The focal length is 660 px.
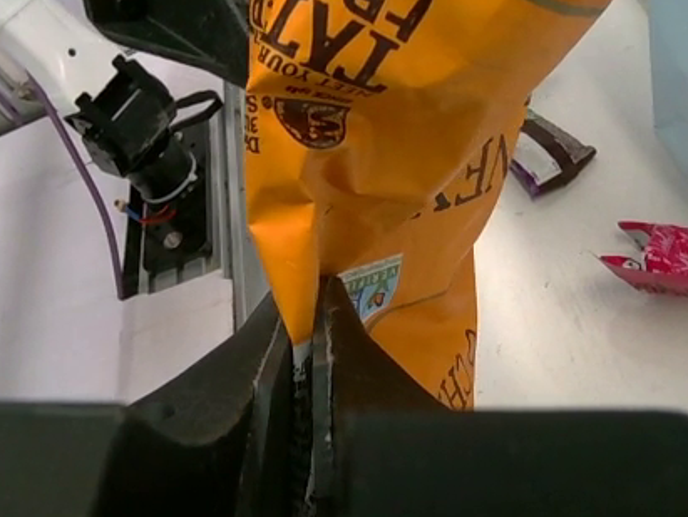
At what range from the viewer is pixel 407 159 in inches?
4.59

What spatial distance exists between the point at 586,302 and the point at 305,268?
0.37m

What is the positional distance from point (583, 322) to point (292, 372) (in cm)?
37.9

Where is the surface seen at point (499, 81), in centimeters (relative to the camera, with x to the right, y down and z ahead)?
(2.6, -3.0, 10.8)

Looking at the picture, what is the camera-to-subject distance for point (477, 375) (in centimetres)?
44.1

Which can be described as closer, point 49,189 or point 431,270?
point 431,270

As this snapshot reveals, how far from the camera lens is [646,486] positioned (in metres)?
0.03

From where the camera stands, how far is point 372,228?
0.418 ft

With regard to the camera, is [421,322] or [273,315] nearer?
[273,315]

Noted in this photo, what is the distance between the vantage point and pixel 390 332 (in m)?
0.17

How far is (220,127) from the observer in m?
0.72

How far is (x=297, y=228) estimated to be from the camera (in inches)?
4.46

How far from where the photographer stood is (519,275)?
47.1cm

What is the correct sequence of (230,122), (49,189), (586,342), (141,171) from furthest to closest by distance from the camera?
(49,189) → (230,122) → (141,171) → (586,342)

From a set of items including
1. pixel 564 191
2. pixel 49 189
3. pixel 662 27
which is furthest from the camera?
pixel 49 189

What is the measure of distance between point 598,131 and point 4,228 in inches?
25.84

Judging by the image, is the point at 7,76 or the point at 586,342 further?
the point at 7,76

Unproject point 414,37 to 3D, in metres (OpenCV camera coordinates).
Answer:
(0.011, -0.034, 0.100)

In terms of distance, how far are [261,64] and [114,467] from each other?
81 mm

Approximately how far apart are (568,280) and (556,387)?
7.9 centimetres

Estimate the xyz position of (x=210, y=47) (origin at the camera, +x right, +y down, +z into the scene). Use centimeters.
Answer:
(-3.7, -5.8, 17.7)

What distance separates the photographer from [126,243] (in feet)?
2.15

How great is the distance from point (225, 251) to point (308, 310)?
496mm
